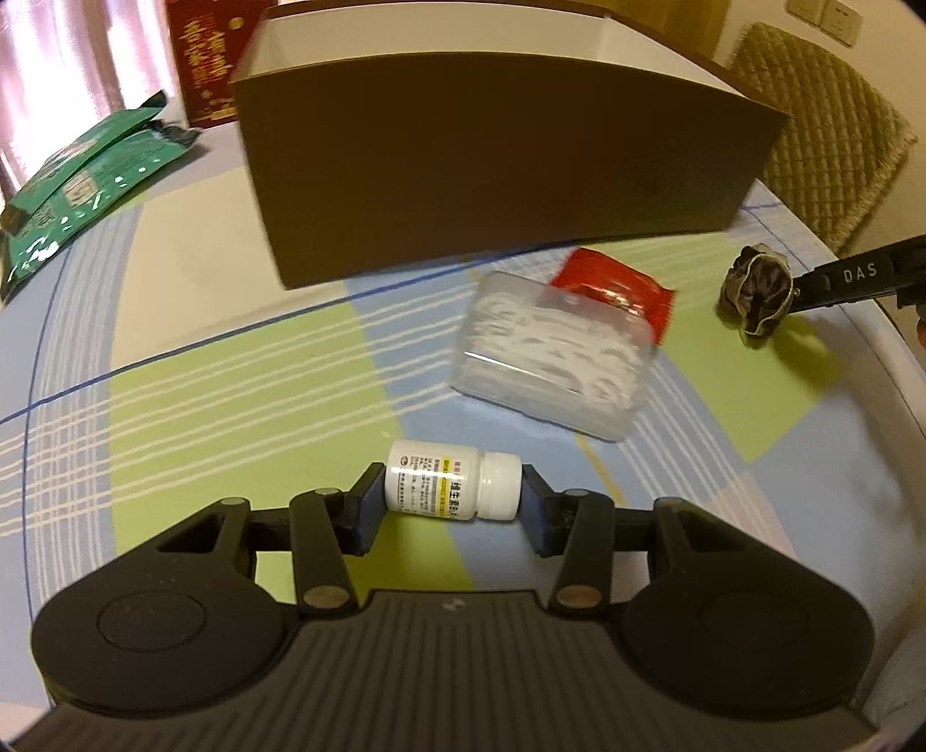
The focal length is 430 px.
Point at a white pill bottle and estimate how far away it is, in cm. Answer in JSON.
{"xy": [451, 481], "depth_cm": 13.8}
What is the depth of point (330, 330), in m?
0.209
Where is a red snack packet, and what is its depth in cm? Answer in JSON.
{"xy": [590, 272], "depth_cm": 21.4}
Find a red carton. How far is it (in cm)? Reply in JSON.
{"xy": [197, 45], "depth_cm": 25.4}
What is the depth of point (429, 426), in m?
0.184
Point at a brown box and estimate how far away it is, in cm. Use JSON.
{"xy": [403, 131], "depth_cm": 16.3}
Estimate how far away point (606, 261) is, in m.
0.218
